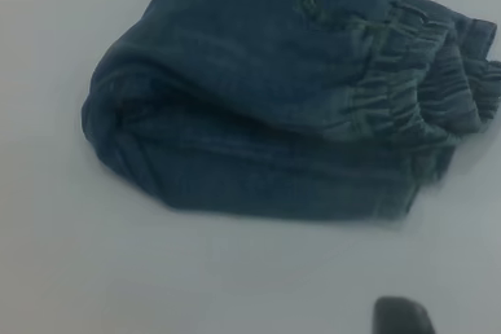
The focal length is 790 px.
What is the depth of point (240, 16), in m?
0.559
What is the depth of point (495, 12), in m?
0.647
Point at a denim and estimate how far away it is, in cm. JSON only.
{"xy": [284, 82], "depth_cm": 51.1}
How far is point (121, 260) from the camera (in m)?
0.495
